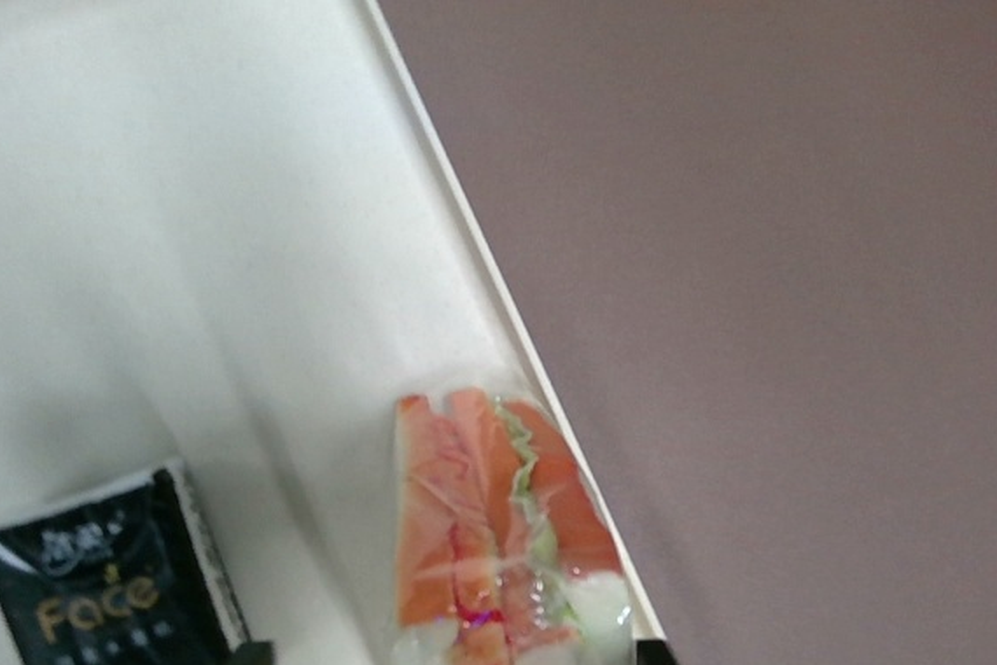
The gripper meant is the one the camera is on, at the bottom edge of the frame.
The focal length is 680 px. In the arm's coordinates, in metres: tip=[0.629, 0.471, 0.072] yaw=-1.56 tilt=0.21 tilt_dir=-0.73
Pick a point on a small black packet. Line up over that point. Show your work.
Small black packet: at (123, 616)
Spot straight below the gripper: (460, 652)
Gap right in the picture ≈ -0.091 m
Gap up in the picture ≈ 0.001 m
Picture right, in the arm's axes = (cos(yaw), sin(yaw)) = (cos(-1.56), sin(-1.56)) = (0.011, -1.000)
Picture up, in the arm's axes = (-sin(yaw), cos(yaw)) = (1.000, 0.011)
Move = gap right × picture right + gap up × picture up = -0.091 × (0.011, -1.000) + 0.001 × (1.000, 0.011) = (0.000, 0.091) m
Target = tip + move = (0.629, 0.471) + (0.000, 0.091) = (0.629, 0.562) m
Length of the move = √(0.000² + 0.091²) = 0.091 m
Lined up to begin with (within 0.02 m)? 0.091 ≥ 0.02, so no
